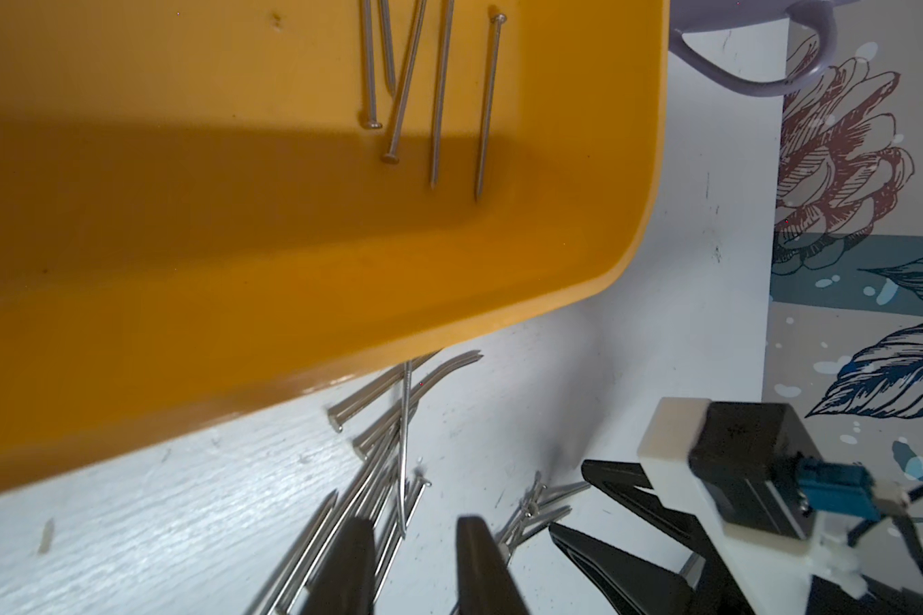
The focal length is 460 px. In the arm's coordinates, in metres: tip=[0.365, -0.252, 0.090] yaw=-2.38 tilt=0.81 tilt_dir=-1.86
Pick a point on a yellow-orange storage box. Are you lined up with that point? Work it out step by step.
Yellow-orange storage box: at (130, 161)
Where the gripper would land if lowered vertically: (268, 423)
Offset right in the image ~ -0.035 m
Offset up in the image ~ 0.075 m
Image right, in the arm's axes = (cos(yaw), sin(yaw)) = (cos(-2.38), sin(-2.38)) = (-0.724, -0.690)
Image up, in the arm's axes = (-sin(yaw), cos(yaw)) = (0.690, -0.724)
Move = offset right * image right + offset up * image up = -0.035 * (-0.724, -0.690) + 0.075 * (0.690, -0.724) = (0.077, -0.030) m
New position = tip + move = (0.365, -0.252) + (0.077, -0.030) = (0.442, -0.282) m
Distance to move = sqrt(0.077**2 + (-0.030)**2) = 0.083 m
Lined up (within 0.02 m)? 0.083 >= 0.02, so no
